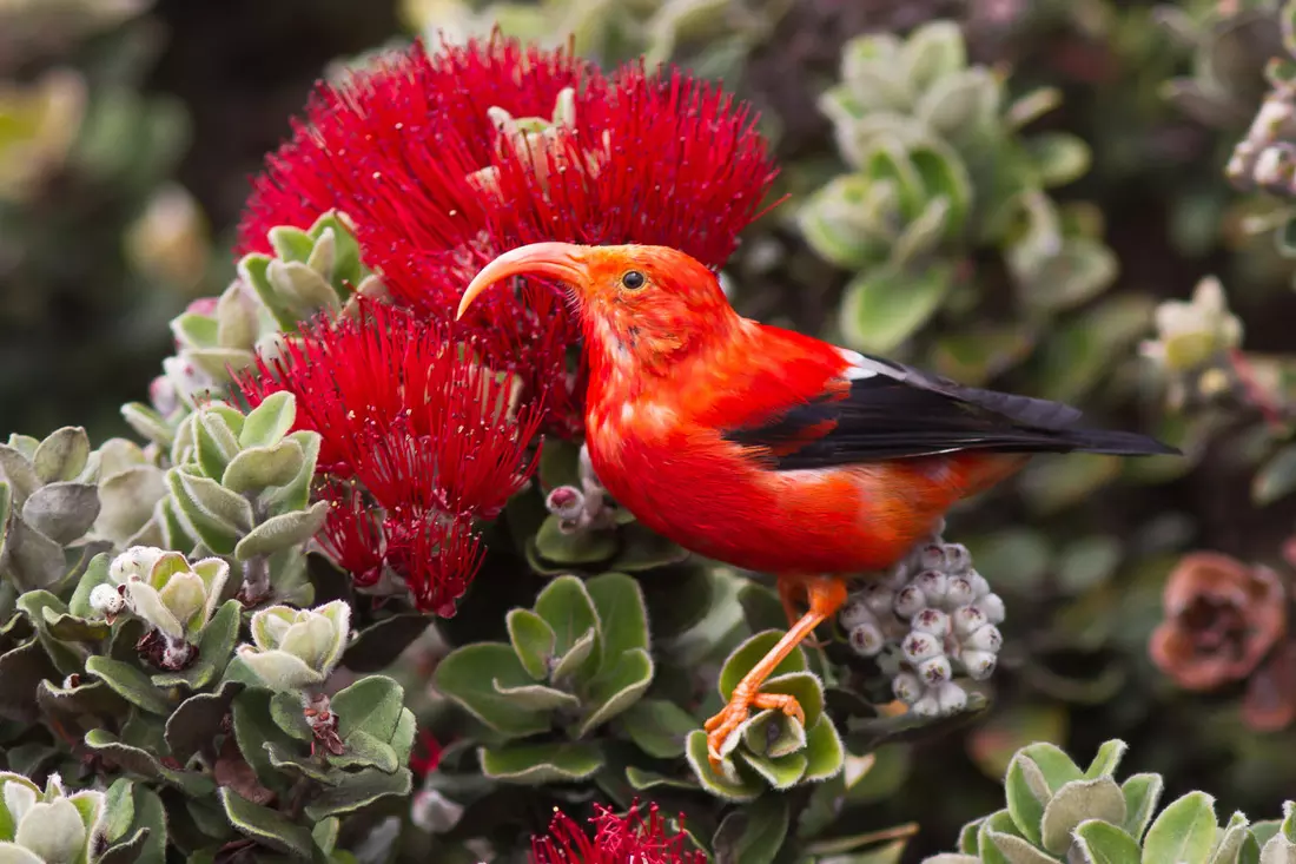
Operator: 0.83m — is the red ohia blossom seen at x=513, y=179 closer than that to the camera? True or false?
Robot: true
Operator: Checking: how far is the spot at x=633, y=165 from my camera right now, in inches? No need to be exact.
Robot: 16in
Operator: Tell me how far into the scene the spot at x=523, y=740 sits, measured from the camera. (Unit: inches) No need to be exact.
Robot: 16in
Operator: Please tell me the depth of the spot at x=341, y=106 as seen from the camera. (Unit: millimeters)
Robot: 440mm
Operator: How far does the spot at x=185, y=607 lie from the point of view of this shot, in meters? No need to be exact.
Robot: 0.36m
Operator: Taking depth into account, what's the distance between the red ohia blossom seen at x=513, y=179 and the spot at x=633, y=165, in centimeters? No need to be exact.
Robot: 2cm
